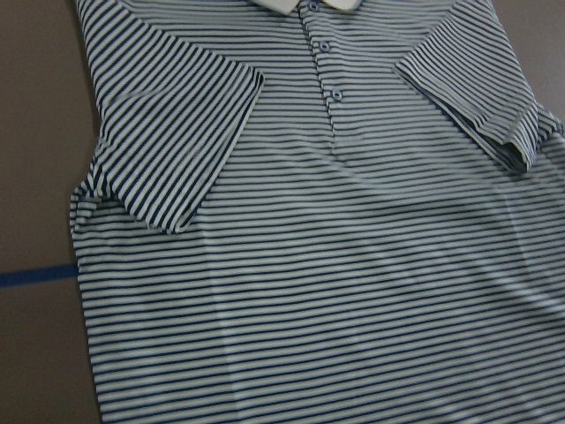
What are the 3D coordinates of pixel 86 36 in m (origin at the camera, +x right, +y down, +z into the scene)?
(-0.159, -0.145, 0.333)

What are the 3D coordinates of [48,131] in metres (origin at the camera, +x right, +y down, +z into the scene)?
(-0.176, -0.063, 0.308)

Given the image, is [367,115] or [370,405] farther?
[367,115]

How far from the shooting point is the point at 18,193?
11.43 inches

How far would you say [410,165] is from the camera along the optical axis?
14.32 inches

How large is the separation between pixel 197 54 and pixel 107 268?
0.637 feet

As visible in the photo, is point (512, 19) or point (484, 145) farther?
point (512, 19)

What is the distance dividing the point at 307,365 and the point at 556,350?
212 mm

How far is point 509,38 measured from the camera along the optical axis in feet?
1.457

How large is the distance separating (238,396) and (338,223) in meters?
0.148

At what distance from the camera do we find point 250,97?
352 mm

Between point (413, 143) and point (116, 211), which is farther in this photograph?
point (413, 143)

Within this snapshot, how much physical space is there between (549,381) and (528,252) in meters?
0.105

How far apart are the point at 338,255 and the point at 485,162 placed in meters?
0.176

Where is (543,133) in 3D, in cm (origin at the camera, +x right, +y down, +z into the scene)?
(25.4, -7.8, 39.8)

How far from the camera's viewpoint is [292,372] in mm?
291

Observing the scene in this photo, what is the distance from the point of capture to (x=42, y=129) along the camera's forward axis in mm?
308

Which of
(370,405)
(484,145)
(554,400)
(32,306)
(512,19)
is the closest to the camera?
(32,306)

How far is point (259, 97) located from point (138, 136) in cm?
10.7

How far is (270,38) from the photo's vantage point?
0.376 metres

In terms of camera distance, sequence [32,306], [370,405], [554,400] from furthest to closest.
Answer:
1. [554,400]
2. [370,405]
3. [32,306]

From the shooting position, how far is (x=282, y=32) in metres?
0.381

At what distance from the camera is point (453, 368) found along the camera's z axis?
31.4cm
